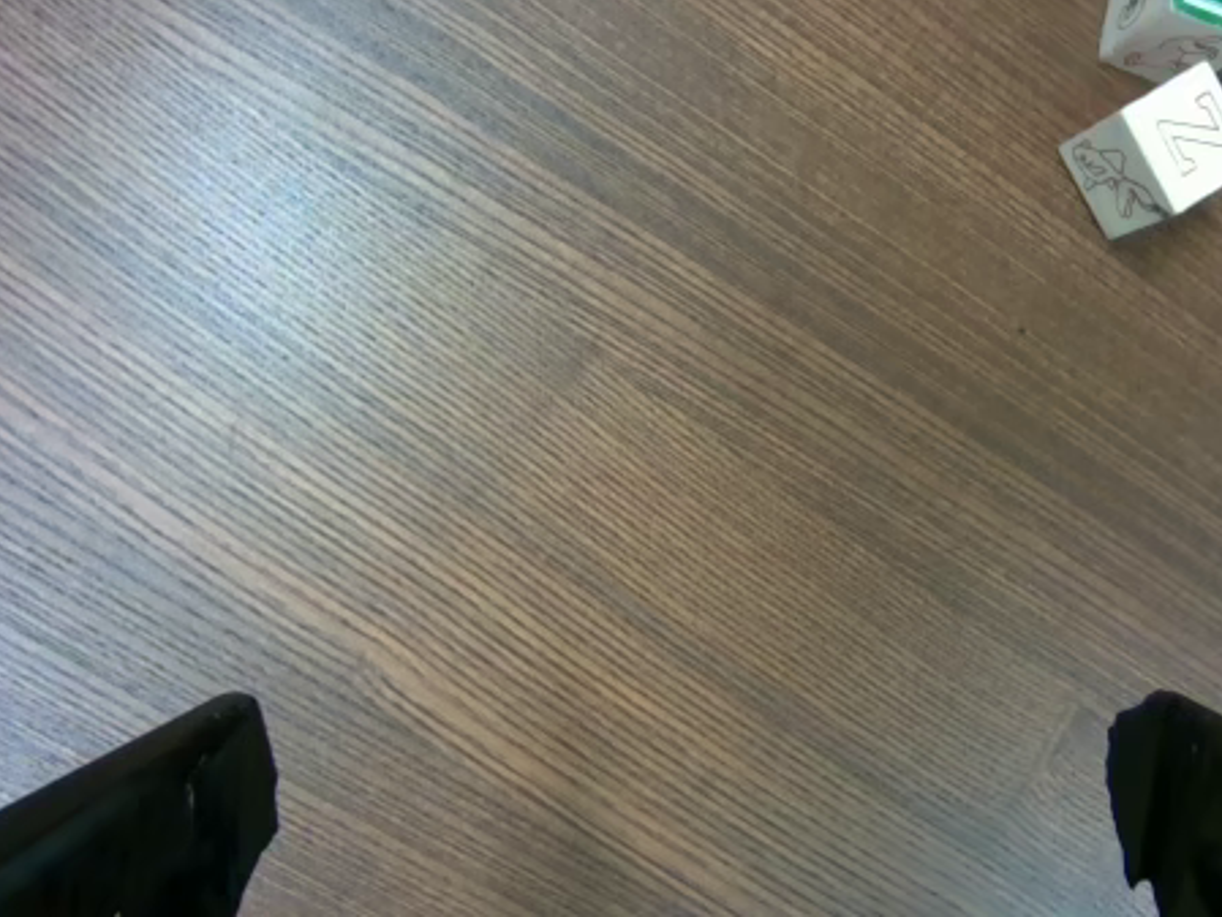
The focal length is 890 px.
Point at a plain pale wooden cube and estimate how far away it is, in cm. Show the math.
Position in the image: (1168, 151)
Endpoints: (1132, 105), (1189, 204)
Span in the image = sqrt((1189 - 1132)^2 + (204 - 105)^2) = 114 px
Physical span: about 2.9 cm
Distance = focal length * physical span / span in the image = 890 * 2.9 / 114 = 22.6 cm
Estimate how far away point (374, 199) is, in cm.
21.9
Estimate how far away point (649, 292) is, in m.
0.230
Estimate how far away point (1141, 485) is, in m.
0.253
